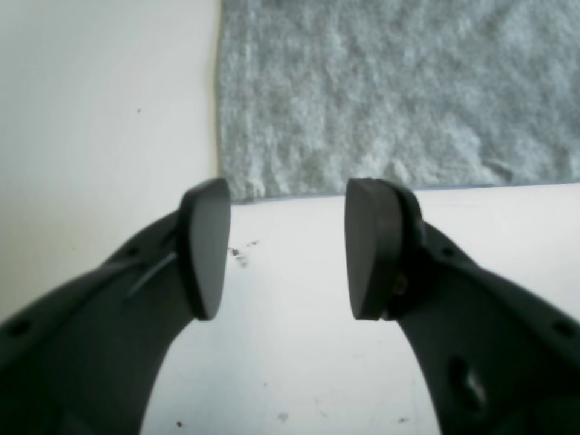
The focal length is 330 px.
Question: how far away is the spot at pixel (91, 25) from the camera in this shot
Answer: about 255 mm

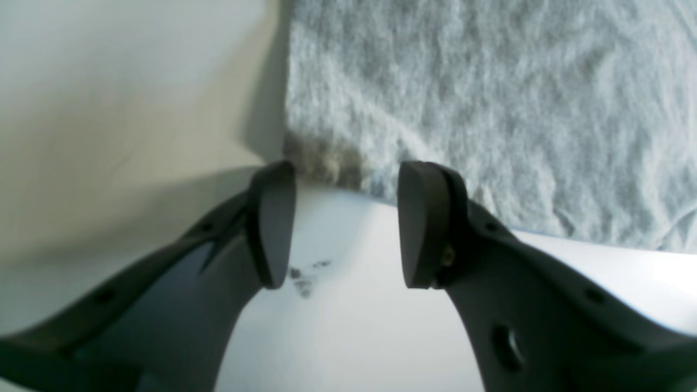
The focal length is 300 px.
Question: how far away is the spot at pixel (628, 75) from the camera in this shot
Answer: about 189 mm

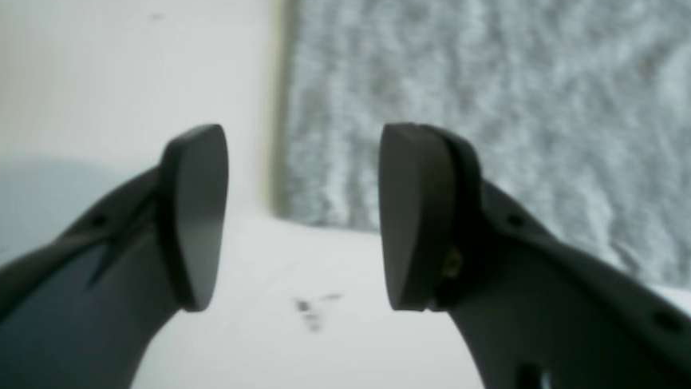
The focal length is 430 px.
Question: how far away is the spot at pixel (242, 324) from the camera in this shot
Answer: about 157 mm

